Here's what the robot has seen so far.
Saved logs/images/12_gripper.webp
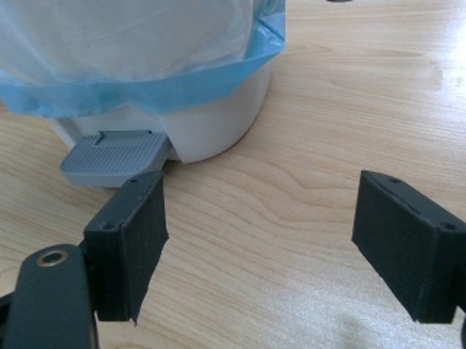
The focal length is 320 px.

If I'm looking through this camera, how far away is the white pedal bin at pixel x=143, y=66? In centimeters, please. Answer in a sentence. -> The white pedal bin at pixel x=143, y=66 lies at roughly 15 cm from the camera.
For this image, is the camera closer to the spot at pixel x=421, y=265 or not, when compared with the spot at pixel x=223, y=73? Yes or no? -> Yes.
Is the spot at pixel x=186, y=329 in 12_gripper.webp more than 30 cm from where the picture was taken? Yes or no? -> No.
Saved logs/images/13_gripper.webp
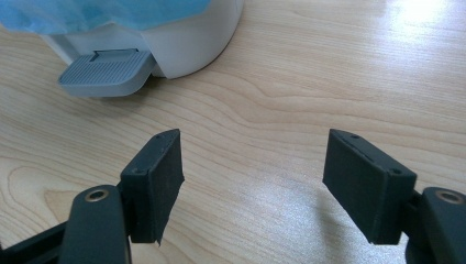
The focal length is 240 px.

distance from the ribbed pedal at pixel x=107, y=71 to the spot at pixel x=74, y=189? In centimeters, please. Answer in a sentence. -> Going straight from the ribbed pedal at pixel x=107, y=71 to the spot at pixel x=74, y=189 covers 8 cm.
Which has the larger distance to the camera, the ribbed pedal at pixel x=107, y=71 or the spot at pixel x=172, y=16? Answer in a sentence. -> For the ribbed pedal at pixel x=107, y=71 versus the spot at pixel x=172, y=16, the deeper object is the ribbed pedal at pixel x=107, y=71.
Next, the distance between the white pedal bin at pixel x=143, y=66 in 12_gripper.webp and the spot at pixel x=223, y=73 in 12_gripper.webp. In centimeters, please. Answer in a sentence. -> Measured in 3D, the distance from the white pedal bin at pixel x=143, y=66 in 12_gripper.webp to the spot at pixel x=223, y=73 in 12_gripper.webp is 4 cm.
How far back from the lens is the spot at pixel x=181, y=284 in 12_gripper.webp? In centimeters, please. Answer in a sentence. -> The spot at pixel x=181, y=284 in 12_gripper.webp lies at roughly 16 cm from the camera.
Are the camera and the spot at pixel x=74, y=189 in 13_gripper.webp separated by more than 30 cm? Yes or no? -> No.
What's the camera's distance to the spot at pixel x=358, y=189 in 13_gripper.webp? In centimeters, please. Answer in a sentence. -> Seen from the camera, the spot at pixel x=358, y=189 in 13_gripper.webp lies at a depth of 8 cm.
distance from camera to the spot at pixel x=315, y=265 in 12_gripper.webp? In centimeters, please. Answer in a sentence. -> The range from the camera to the spot at pixel x=315, y=265 in 12_gripper.webp is 15 cm.
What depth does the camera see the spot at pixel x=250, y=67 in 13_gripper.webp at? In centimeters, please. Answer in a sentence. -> The scene depth at the spot at pixel x=250, y=67 in 13_gripper.webp is 19 cm.
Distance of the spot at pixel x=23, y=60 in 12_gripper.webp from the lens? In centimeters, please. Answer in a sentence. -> The depth of the spot at pixel x=23, y=60 in 12_gripper.webp is 16 cm.
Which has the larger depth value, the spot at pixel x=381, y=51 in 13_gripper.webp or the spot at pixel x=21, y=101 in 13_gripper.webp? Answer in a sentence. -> Out of the spot at pixel x=381, y=51 in 13_gripper.webp and the spot at pixel x=21, y=101 in 13_gripper.webp, the one further from the camera is the spot at pixel x=21, y=101 in 13_gripper.webp.
